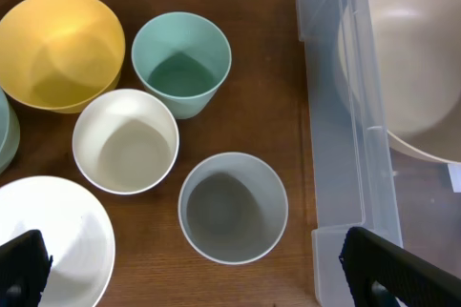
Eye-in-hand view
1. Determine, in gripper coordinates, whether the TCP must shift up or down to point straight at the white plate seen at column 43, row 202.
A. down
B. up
A
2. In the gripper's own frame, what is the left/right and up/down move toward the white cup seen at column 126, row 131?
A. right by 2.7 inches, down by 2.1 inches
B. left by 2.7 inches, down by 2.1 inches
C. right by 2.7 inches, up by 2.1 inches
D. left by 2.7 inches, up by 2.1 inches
B
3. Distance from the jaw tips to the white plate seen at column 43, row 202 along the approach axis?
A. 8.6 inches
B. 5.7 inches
B
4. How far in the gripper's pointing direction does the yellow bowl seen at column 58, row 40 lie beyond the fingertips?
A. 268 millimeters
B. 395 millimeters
A
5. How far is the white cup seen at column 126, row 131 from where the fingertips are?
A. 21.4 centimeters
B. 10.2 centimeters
A
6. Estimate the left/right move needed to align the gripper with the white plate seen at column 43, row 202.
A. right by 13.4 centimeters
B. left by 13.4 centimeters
B
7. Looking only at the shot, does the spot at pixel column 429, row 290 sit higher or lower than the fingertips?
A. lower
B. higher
A
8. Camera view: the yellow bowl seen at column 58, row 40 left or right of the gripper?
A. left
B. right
A
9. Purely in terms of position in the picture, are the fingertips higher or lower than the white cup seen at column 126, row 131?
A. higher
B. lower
B
